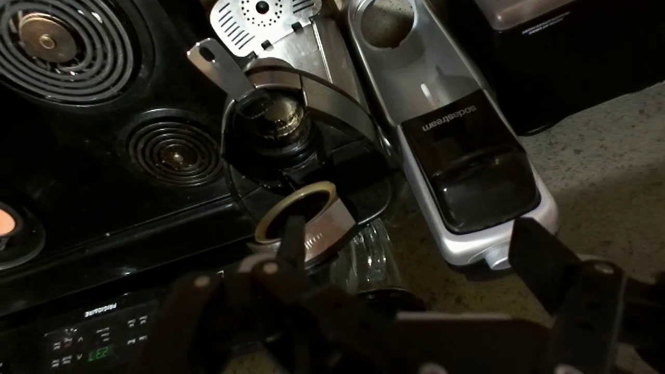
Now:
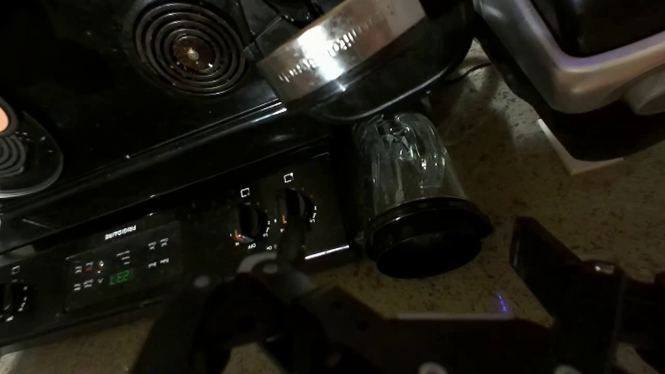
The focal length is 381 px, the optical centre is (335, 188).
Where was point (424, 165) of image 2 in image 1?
[369, 261]
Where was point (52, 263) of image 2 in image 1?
[29, 339]
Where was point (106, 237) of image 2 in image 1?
[86, 314]
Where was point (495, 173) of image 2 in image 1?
[431, 254]
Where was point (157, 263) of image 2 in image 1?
[136, 339]
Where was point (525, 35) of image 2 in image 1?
[425, 208]
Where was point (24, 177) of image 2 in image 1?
[8, 252]
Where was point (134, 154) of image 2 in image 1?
[114, 232]
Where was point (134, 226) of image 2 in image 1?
[114, 304]
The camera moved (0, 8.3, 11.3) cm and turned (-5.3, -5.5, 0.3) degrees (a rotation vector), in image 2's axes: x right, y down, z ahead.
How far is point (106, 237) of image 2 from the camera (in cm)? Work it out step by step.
In image 1: (86, 314)
Lens distortion: small
Without the rotation = (86, 314) rotated by (5.3, 5.5, -0.3) degrees = (141, 271)
Parallax in x = 141 − 106 = 35 px
Pixels from centre = 141 − 335 = -194 px
Depth = (focal length × move right − pixels from centre × move ahead) ÷ parallax = (381 × 0 − (-194) × 11.3) ÷ 35 = (0 − (-2192.2)) ÷ 35 = 2192.2 ÷ 35 = 62.6 cm
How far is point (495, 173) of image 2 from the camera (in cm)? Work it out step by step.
In image 1: (431, 254)
Lens distortion: small
Without the rotation = (431, 254) rotated by (5.3, 5.5, -0.3) degrees = (470, 219)
Parallax in y = 219 − 173 = 46 px
Pixels from centre = 219 − 188 = 31 px
Depth = (focal length × move down − pixels from centre × move ahead) ÷ parallax = (381 × 8.3 − 31 × 11.3) ÷ 46 = (3162.3 − 350.3) ÷ 46 = 2812 ÷ 46 = 61.1 cm
